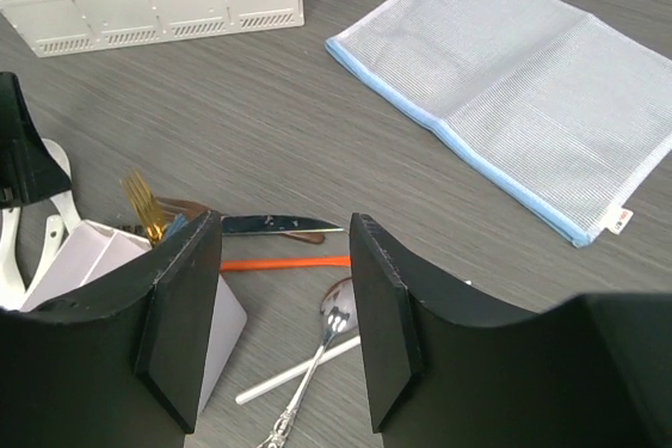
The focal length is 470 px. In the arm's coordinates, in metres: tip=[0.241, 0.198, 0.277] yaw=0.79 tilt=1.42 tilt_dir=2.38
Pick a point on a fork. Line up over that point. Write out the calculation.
Fork: at (153, 229)
Going straight down, the gripper lands at: (323, 360)
Gap right in the picture ≈ -0.099 m
Gap up in the picture ≈ 0.057 m
Picture right, in the arm's axes = (cos(yaw), sin(yaw)) = (cos(0.79), sin(0.79)) = (0.704, 0.710)
Picture up, in the arm's axes = (-sin(yaw), cos(yaw)) = (-0.710, 0.704)
Move = gap right × picture right + gap up × picture up = -0.099 × (0.704, 0.710) + 0.057 × (-0.710, 0.704) = (-0.110, -0.030) m
Target = tip + move = (0.241, 0.198) + (-0.110, -0.030) = (0.131, 0.168) m
Distance to move = √((-0.110)² + (-0.030)²) = 0.114 m
Lined up before the move (within 0.02 m)? 0.114 ≥ 0.02, so no
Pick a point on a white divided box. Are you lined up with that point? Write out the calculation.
White divided box: at (166, 5)
Going straight down, the gripper lands at: (323, 360)
Gap right in the picture ≈ -0.156 m
Gap up in the picture ≈ 0.352 m
Picture right, in the arm's axes = (cos(yaw), sin(yaw)) = (cos(0.79), sin(0.79)) = (0.704, 0.710)
Picture up, in the arm's axes = (-sin(yaw), cos(yaw)) = (-0.710, 0.704)
Move = gap right × picture right + gap up × picture up = -0.156 × (0.704, 0.710) + 0.352 × (-0.710, 0.704) = (-0.360, 0.137) m
Target = tip + move = (0.241, 0.198) + (-0.360, 0.137) = (-0.119, 0.335) m
Distance to move = √((-0.360)² + 0.137²) = 0.385 m
Lined up (within 0.02 m)? 0.385 ≥ 0.02, so no
